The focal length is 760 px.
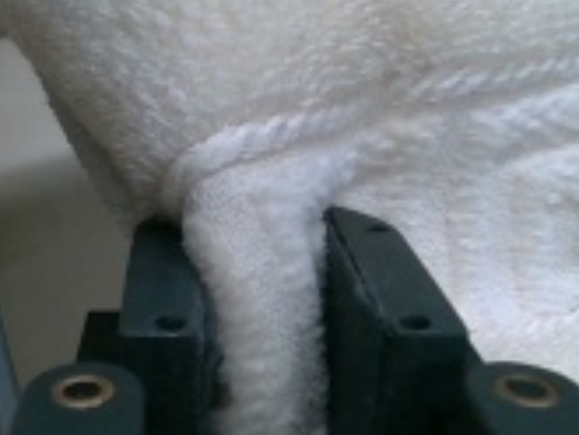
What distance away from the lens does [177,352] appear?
0.249 ft

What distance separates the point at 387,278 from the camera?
0.287 feet

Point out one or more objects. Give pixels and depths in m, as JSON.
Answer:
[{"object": "towel", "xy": [261, 335], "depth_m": 0.091}]

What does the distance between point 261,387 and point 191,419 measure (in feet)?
0.047

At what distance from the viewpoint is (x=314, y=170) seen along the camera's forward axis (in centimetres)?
10.3

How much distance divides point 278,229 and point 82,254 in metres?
0.156

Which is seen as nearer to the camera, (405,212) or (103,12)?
(103,12)

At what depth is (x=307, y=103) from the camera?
0.102 meters

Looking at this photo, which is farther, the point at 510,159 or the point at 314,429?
the point at 510,159

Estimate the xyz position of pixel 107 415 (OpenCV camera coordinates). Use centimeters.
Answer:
(-1.6, 1.7, 6.5)

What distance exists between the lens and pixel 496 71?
4.82 inches

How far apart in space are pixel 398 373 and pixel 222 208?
0.096 feet

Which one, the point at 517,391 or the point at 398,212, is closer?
the point at 517,391

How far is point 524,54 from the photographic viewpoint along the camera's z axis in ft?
0.404

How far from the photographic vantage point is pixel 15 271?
22.6 cm

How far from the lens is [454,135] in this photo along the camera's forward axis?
12.4 centimetres

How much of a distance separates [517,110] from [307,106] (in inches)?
1.64

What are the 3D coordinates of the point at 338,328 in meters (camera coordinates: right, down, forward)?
(0.005, 0.013, 0.091)
